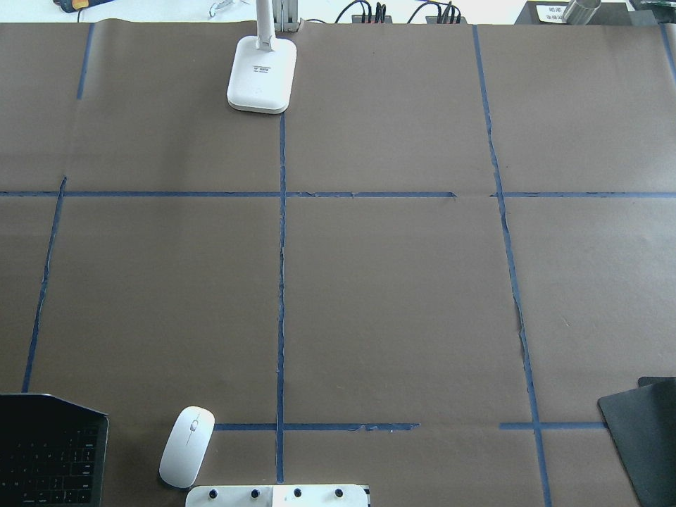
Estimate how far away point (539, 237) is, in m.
0.86
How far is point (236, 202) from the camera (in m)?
0.89
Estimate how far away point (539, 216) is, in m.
0.89
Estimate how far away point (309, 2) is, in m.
1.19
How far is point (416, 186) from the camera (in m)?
0.90
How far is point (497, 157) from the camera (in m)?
0.93
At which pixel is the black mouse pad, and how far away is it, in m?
(656, 437), 0.755 m
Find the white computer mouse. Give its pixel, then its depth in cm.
(191, 432), 72.9 cm
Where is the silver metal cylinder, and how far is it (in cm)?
(579, 12), 107.9 cm
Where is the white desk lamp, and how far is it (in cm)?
(260, 80), 95.7 cm
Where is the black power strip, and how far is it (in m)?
(380, 15), 1.109 m
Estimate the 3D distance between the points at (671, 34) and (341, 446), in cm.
107.6
